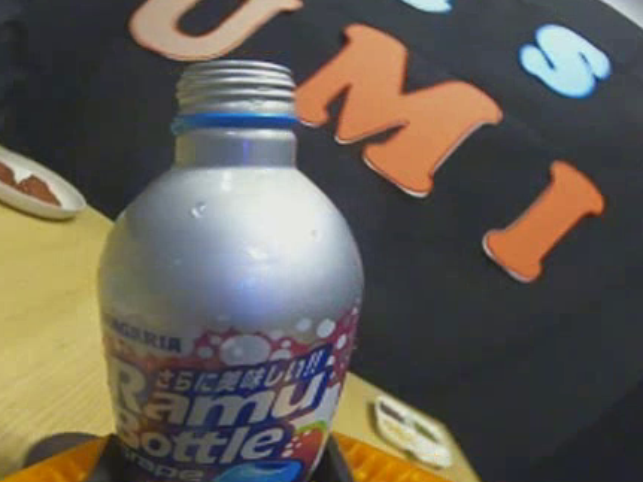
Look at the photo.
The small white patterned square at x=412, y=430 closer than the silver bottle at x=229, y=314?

No

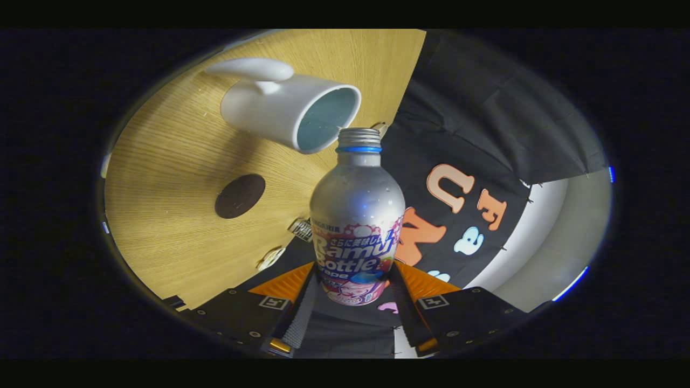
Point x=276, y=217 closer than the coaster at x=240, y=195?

No

